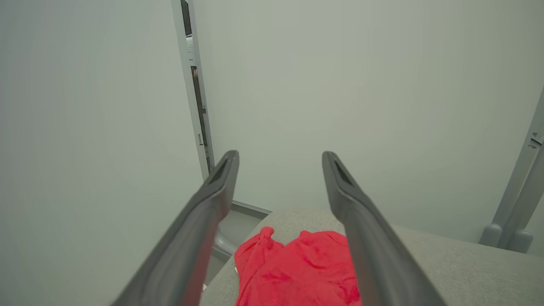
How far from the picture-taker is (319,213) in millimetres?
427

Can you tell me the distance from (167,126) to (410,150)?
645mm

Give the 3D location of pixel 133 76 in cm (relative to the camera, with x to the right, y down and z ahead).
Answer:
(-29.4, -14.9, 42.8)

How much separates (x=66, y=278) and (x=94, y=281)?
2.37 inches

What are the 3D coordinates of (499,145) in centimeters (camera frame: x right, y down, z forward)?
(54.0, -0.3, 46.6)

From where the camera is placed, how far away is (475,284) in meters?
0.256

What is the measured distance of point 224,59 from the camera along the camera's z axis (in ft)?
2.375

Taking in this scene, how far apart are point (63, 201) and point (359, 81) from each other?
27.90 inches

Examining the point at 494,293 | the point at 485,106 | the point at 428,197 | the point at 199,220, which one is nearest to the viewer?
the point at 199,220

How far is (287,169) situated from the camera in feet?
2.495

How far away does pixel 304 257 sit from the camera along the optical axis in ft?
0.962

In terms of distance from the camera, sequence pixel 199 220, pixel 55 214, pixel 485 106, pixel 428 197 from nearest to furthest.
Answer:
pixel 199 220 → pixel 55 214 → pixel 485 106 → pixel 428 197

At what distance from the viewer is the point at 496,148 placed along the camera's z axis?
0.471m

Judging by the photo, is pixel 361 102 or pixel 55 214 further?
pixel 361 102

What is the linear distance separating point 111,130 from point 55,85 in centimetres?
11.6

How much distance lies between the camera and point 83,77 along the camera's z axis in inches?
14.03

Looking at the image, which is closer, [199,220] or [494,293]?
[199,220]

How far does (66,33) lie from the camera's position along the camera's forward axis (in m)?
0.326

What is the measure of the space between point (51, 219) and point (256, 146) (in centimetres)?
56.9

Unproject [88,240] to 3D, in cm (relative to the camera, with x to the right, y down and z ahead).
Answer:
(-37.6, 19.2, 40.3)

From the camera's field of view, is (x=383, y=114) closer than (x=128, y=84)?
No

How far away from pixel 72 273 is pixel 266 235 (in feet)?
1.345

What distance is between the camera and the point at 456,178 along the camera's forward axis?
529mm
